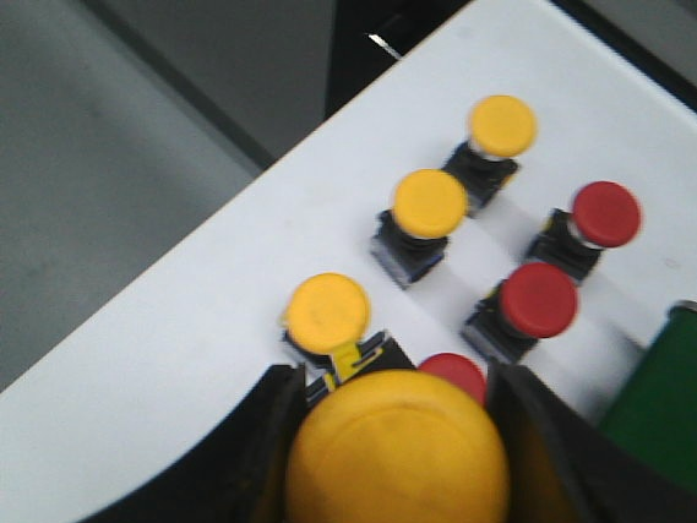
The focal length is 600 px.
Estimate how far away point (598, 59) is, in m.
0.450
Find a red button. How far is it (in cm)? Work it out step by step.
Position in the image: (605, 211)
Edge pixels: (582, 189), (630, 238)
Size in pixels = sqrt((630 - 582)**2 + (238 - 189)**2) = 69 px
True size ~ 3.5 cm
Distance = focal length * true size / size in pixels = 600 * 3.5 / 69 = 30.4 cm
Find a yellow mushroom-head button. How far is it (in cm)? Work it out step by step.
Position in the image: (327, 312)
Edge pixels: (286, 328), (367, 295)
Size in pixels = sqrt((367 - 286)**2 + (328 - 295)**2) = 87 px
True size ~ 3.9 cm
Distance = focal length * true size / size in pixels = 600 * 3.9 / 87 = 26.9 cm
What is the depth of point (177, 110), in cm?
121.5
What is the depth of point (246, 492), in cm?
6.9
